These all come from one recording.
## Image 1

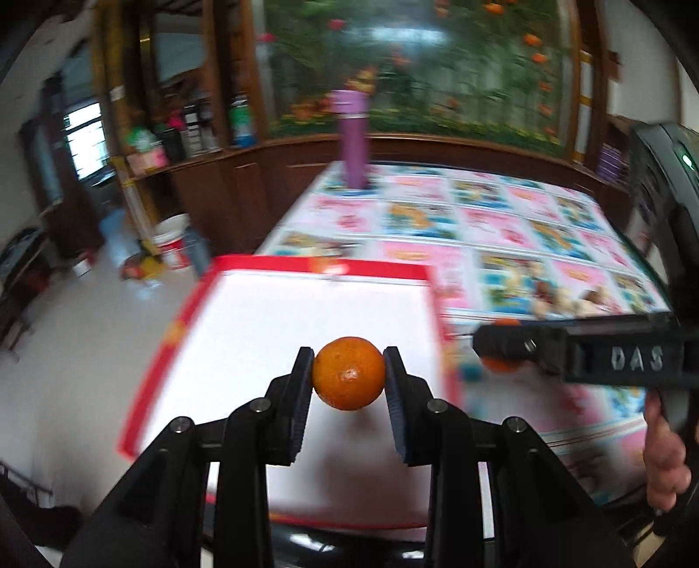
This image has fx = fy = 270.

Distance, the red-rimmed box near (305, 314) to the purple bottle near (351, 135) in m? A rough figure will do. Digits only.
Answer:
0.40
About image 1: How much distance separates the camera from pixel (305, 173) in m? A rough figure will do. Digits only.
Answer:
1.35
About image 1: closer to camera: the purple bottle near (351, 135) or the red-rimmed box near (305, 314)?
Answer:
red-rimmed box
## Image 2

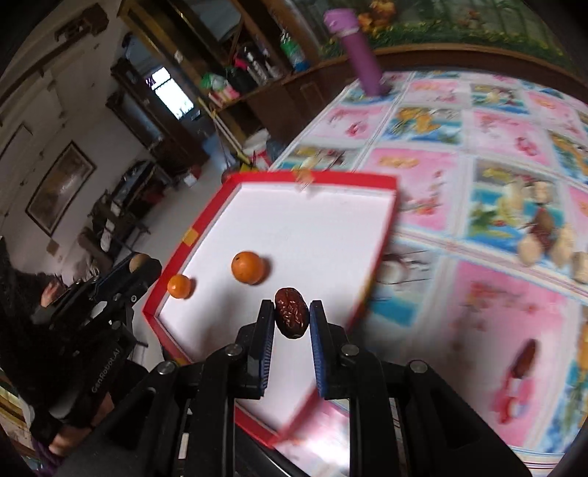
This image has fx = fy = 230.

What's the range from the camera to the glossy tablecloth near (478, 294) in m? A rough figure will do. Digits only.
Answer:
0.13
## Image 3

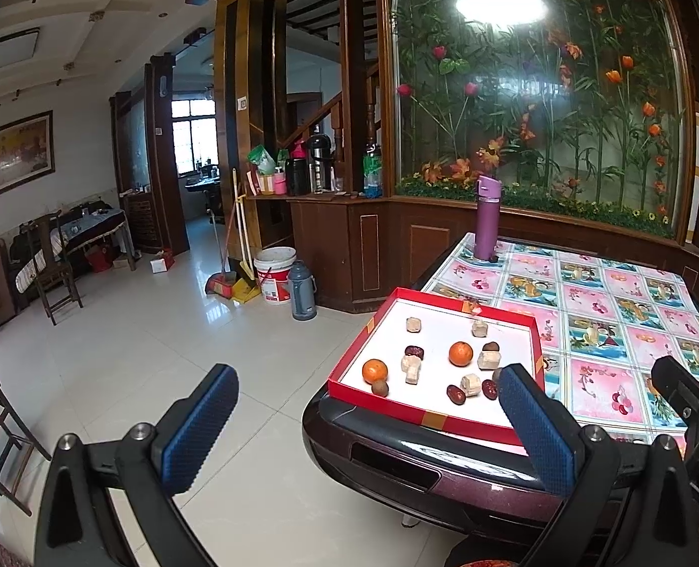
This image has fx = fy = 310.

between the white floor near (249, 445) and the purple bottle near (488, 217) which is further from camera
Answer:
white floor
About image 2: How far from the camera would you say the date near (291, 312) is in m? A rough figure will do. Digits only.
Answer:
0.11
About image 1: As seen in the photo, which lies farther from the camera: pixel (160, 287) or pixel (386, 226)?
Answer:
pixel (160, 287)
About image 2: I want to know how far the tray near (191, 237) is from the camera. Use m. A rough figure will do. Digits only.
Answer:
0.31
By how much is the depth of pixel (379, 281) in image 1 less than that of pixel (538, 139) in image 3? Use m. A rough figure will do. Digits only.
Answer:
0.91
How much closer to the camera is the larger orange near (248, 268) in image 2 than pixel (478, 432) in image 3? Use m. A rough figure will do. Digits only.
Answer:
0.07
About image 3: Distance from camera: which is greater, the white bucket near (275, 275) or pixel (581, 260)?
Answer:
white bucket near (275, 275)
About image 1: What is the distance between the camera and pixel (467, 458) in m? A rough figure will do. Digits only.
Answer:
0.05
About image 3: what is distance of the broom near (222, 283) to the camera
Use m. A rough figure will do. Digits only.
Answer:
2.26
